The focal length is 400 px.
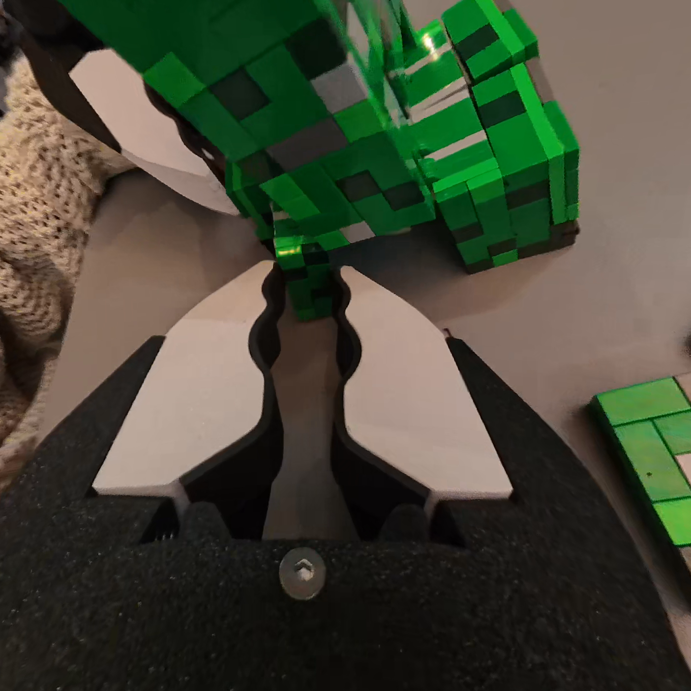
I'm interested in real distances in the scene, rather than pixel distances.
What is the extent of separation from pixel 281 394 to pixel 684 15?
7.74 inches

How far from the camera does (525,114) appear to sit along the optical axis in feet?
0.322

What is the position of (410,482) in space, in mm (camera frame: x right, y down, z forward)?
(10, 21, 68)

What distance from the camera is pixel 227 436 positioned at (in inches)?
2.80

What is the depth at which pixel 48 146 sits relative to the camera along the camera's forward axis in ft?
0.771

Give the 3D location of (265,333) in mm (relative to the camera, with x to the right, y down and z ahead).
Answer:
(-21, -4, 98)

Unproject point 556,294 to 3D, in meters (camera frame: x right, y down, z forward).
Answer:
(0.065, -0.017, 0.131)

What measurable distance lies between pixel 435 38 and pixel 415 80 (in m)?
0.015

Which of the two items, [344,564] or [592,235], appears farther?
[592,235]

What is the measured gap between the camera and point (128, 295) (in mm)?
228

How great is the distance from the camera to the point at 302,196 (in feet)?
0.302

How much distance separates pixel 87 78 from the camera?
5.44 inches

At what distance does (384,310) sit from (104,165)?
267 millimetres

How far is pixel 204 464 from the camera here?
6.6 centimetres

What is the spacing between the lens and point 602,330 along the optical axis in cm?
12.4

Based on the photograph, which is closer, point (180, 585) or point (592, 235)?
point (180, 585)

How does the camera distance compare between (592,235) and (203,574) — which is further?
(592,235)

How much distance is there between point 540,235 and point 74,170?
0.972ft

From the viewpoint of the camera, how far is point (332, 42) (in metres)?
0.059

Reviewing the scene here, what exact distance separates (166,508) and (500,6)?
0.478 ft
